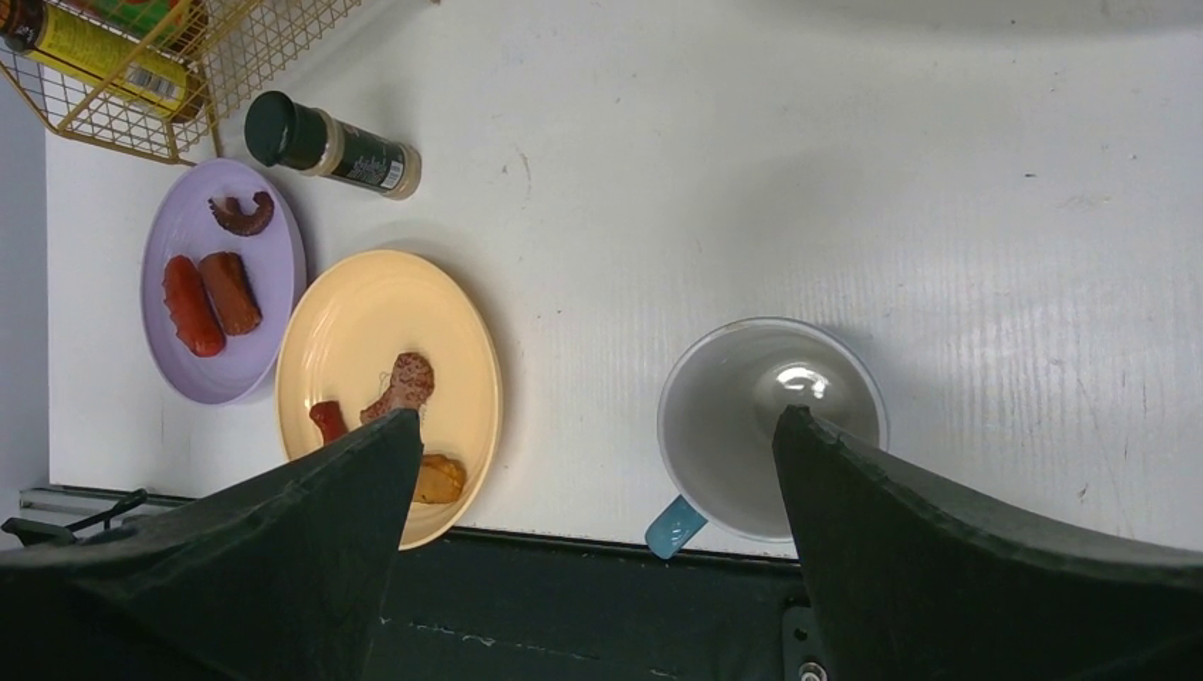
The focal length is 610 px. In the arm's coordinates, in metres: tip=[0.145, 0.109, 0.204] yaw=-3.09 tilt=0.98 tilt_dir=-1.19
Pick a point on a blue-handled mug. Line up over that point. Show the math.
Blue-handled mug: pixel (719, 433)
Going straight down, the gripper lands at: (753, 389)
Offset right in the picture ~ -0.006 m
Offset up in the picture ~ -0.018 m
Picture right, in the arm's axes = (cos(yaw), sin(yaw)) = (cos(-3.09), sin(-3.09)) = (-0.999, -0.052)
Picture up, in the arm's axes = (-sin(yaw), cos(yaw)) = (0.052, -0.999)
Move = offset right * picture right + offset up * picture up = -0.006 * (-0.999, -0.052) + (-0.018) * (0.052, -0.999) = (0.005, 0.018) m
Goal = tip + move = (0.145, 0.109) + (0.005, 0.018) = (0.150, 0.127) m
Distance to move = sqrt(0.005**2 + 0.018**2) = 0.019 m
Lined up to begin with (within 0.02 m)? 0.019 < 0.02, so yes
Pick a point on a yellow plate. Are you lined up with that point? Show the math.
Yellow plate: pixel (382, 308)
Going straight down, the gripper lands at: (753, 389)
Offset right in the picture ~ -0.262 m
Offset up in the picture ~ 0.053 m
Picture right, in the arm's axes = (cos(yaw), sin(yaw)) = (cos(-3.09), sin(-3.09)) = (-0.999, -0.052)
Picture up, in the arm's axes = (-sin(yaw), cos(yaw)) = (0.052, -0.999)
Move = offset right * picture right + offset up * picture up = -0.262 * (-0.999, -0.052) + 0.053 * (0.052, -0.999) = (0.264, -0.039) m
Goal = tip + move = (0.145, 0.109) + (0.264, -0.039) = (0.409, 0.070) m
Distance to move = sqrt(0.264**2 + (-0.039)**2) = 0.267 m
Lined up (within 0.02 m)? 0.267 >= 0.02, so no
